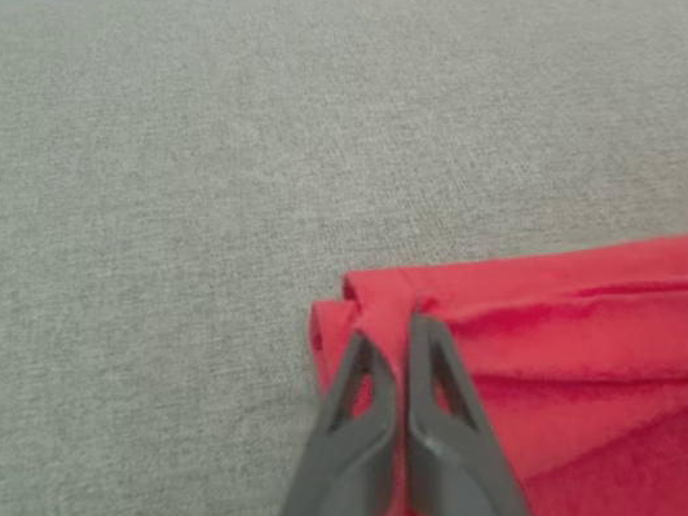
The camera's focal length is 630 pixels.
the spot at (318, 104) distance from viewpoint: 8.9 inches
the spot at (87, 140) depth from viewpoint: 8.3 inches
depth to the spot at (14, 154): 8.0 inches
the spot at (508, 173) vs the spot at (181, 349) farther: the spot at (508, 173)
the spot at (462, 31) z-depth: 10.8 inches
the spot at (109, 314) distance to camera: 6.2 inches
